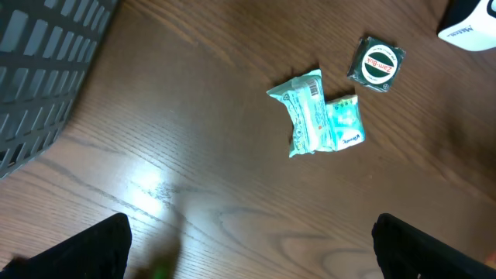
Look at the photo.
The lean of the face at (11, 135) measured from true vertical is 6°.
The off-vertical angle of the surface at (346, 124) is 82°.
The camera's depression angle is 75°.
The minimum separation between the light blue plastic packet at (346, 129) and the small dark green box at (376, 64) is 2.2 centimetres.
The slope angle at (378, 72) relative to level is 12°.
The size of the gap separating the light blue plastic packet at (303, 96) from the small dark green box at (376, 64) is 4.4 centimetres.
